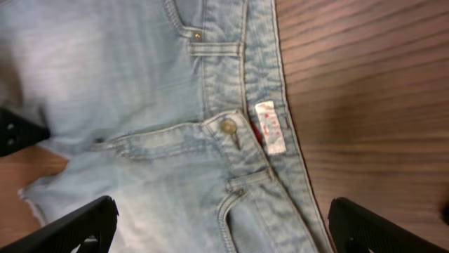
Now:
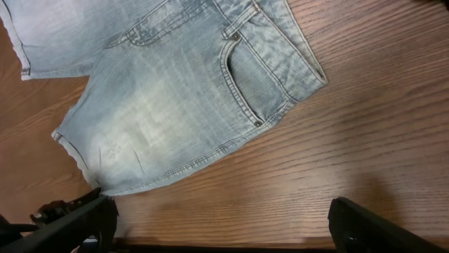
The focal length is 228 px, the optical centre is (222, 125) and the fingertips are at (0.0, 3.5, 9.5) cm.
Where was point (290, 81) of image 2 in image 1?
out of view
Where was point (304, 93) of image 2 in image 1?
out of view
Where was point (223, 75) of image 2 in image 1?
[219, 227]
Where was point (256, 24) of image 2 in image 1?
[267, 191]
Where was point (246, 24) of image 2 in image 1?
[255, 187]
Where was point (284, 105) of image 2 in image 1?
out of view
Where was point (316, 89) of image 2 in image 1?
out of view
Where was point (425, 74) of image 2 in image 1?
out of view
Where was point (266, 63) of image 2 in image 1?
[271, 233]
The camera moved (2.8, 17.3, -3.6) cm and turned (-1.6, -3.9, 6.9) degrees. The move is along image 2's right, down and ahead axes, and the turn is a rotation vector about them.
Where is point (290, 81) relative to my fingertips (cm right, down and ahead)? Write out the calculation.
Same point in image 1: out of view, so can't triangulate
Estimated depth ≈ 25.7 cm
Right of the camera = (x - centre x) × depth / focal length = (290 - 222) × 25.7 / 228 = 7.7 cm
Down from the camera = (y - centre y) × depth / focal length = (81 - 125) × 25.7 / 228 = -5.0 cm
From the fingertips = (right, down, depth) - fingertips = (7.7, -5.0, 25.7) - (0.0, 3.5, 9.5) = (7.7, -8.5, 16.2) cm
Between the fingers? no
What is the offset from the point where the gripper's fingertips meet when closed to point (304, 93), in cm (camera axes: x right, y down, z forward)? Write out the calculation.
Same point in image 1: out of view, so can't triangulate
Estimated depth ≈ 25.3 cm
Right of the camera = (x - centre x) × depth / focal length = (304 - 222) × 25.3 / 228 = 9.1 cm
Down from the camera = (y - centre y) × depth / focal length = (93 - 125) × 25.3 / 228 = -3.6 cm
From the fingertips = (right, down, depth) - fingertips = (9.1, -3.6, 25.3) - (0.0, 3.5, 9.5) = (9.1, -7.1, 15.8) cm
Between the fingers? no
